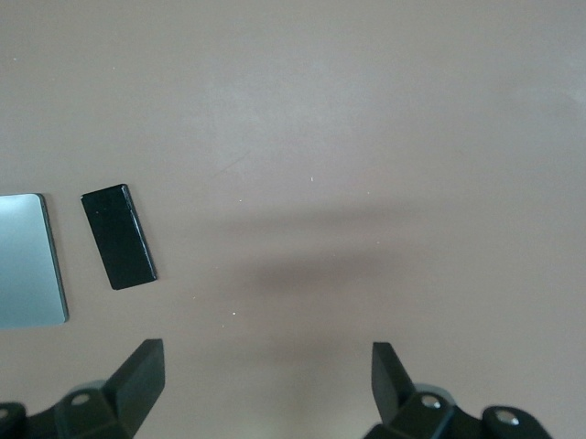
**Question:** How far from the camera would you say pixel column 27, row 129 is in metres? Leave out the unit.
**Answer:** 0.527

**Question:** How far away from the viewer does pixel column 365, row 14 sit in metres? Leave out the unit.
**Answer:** 0.507

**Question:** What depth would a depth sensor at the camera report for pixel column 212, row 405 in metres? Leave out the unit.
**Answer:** 0.611

